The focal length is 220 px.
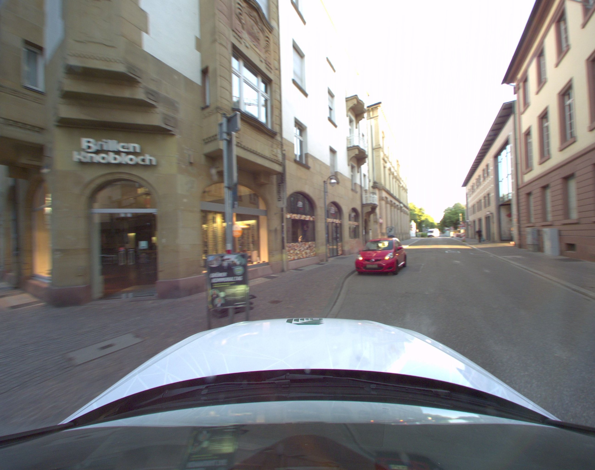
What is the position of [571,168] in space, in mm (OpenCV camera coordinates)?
(12922, -3097, 10673)

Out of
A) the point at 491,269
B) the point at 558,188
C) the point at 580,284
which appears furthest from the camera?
the point at 558,188

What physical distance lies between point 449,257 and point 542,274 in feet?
20.7

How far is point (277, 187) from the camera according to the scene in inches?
365

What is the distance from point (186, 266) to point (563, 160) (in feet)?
57.9

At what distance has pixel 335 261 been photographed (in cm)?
1274

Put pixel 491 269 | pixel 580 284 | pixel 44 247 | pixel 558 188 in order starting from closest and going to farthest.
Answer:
1. pixel 580 284
2. pixel 44 247
3. pixel 491 269
4. pixel 558 188

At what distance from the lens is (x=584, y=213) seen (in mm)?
9862

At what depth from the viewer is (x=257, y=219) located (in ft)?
32.0

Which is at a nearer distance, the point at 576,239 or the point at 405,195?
the point at 576,239

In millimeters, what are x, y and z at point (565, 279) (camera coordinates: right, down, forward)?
(8045, 1381, 6794)

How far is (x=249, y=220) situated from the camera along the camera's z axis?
10053 mm

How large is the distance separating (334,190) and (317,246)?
4344mm

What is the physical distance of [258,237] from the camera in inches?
382

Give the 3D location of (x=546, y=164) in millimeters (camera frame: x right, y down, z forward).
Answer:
(14528, -4024, 13215)

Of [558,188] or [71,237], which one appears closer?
[71,237]

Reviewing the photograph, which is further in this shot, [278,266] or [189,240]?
[278,266]

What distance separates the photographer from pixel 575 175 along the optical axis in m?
10.4

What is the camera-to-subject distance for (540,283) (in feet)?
21.5

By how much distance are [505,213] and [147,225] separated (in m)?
36.9

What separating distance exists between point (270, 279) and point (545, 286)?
8188 mm

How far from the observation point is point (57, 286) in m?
5.32

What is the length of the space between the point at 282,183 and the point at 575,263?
12443 millimetres
